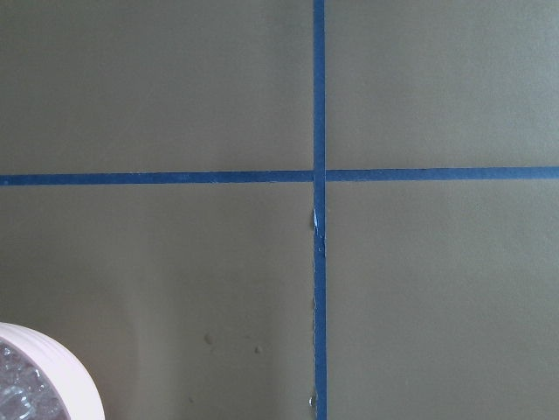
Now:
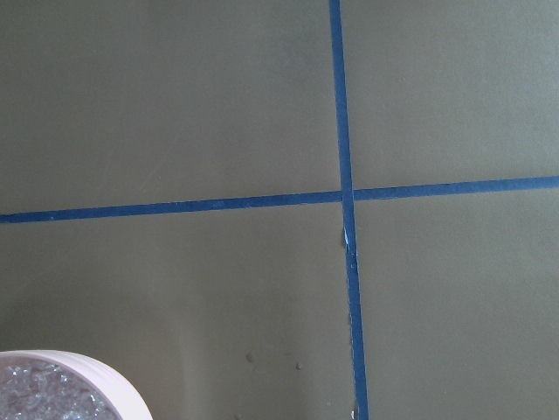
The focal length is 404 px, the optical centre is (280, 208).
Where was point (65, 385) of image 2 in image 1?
[8, 358]
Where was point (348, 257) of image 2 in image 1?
[315, 240]
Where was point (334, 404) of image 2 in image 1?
[292, 390]
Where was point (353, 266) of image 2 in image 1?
[320, 249]
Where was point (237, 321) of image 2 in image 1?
[196, 301]
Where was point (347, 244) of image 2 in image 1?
[315, 226]
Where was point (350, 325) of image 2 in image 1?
[314, 310]
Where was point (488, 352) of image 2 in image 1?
[453, 344]
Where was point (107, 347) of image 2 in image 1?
[59, 322]
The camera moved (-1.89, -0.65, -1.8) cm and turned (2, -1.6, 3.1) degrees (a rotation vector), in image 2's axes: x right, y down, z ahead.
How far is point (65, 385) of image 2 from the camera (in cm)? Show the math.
Match in image 1: (8, 358)
Lens distortion: small
With the camera's turn undone = (8, 358) rotated by (-2, 1.6, -3.1) degrees = (29, 386)
Parallax in x = 29 - 65 = -36 px
Pixels from centre = 29 - 280 = -251 px
Depth = (focal length * move right - pixels from centre * move ahead) / parallax = (404 * (-1.89) - (-251) * (-1.8)) / (-36) = (-763.56 - 451.8) / (-36) = -1215.36 / (-36) = 33.8 cm
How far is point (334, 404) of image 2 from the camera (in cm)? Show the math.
Match in image 1: (292, 390)
Lens distortion: small
With the camera's turn undone = (292, 390) rotated by (-2, 1.6, -3.1) degrees = (314, 406)
Parallax in x = 314 - 334 = -20 px
Pixels from centre = 314 - 280 = 34 px
Depth = (focal length * move right - pixels from centre * move ahead) / parallax = (404 * (-1.89) - 34 * (-1.8)) / (-20) = (-763.56 - (-61.2)) / (-20) = -702.36 / (-20) = 35.1 cm
